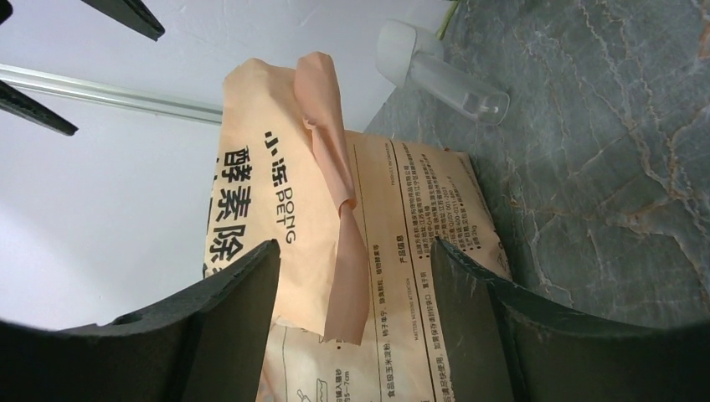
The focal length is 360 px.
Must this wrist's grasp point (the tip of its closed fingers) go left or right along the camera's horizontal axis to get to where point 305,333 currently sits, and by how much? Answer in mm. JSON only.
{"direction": "left", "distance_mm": 28}

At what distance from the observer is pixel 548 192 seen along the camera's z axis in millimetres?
206

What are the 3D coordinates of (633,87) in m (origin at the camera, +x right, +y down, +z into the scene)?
(0.126, -0.053, 0.165)

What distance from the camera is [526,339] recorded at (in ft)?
0.22

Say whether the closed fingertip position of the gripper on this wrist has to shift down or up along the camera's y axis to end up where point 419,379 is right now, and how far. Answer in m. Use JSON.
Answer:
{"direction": "down", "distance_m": 0.064}

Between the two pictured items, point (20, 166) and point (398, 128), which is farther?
point (20, 166)

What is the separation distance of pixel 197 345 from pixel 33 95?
79.8 cm

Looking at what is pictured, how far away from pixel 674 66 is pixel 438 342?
15.8 cm

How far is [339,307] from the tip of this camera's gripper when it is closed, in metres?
0.04

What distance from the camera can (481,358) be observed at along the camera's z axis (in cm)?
9.0

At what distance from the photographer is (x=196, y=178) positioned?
27.01 inches

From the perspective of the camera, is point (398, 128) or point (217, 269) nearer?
point (217, 269)

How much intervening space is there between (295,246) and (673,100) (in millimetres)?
183

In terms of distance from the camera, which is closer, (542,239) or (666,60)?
(666,60)

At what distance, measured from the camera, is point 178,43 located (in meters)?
0.52

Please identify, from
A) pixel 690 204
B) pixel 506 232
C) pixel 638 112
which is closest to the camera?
pixel 690 204

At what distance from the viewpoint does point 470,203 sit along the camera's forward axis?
0.23 m

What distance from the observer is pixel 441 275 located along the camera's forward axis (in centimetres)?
13.0

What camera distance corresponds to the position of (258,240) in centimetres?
20.7

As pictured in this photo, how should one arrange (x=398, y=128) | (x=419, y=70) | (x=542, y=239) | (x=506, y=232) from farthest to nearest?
(x=398, y=128) > (x=419, y=70) > (x=506, y=232) > (x=542, y=239)

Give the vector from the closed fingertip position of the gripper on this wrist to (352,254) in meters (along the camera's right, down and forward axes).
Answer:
(-0.002, 0.007, 0.027)

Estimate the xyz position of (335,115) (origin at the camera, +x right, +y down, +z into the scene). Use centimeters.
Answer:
(-1.4, -4.6, 19.6)

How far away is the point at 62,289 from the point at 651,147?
773 millimetres

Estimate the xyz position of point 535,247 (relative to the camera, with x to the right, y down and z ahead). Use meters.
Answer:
(0.102, 0.027, 0.210)

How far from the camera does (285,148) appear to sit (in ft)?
0.67

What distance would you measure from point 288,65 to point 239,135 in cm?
36.4

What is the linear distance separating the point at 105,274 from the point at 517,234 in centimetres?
66.7
